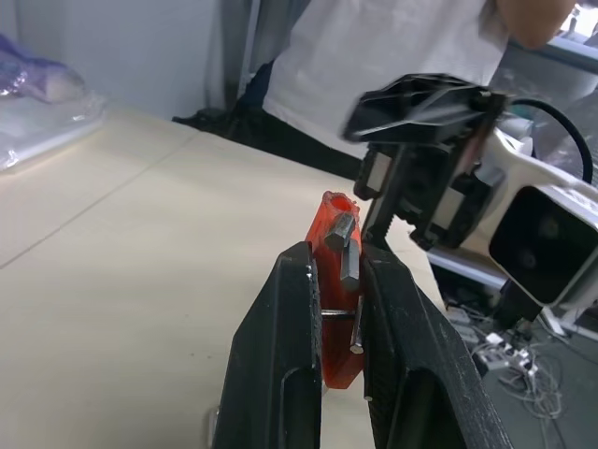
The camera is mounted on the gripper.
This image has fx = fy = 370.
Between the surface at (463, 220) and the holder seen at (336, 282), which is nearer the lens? The holder seen at (336, 282)
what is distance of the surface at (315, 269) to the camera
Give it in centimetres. 8.2 cm
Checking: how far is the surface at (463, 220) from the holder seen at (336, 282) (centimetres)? 11.5 cm
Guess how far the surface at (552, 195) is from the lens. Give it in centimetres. 15.3 cm
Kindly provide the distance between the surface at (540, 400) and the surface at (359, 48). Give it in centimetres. 127.5 cm
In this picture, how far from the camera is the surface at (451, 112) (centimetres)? 15.8 cm
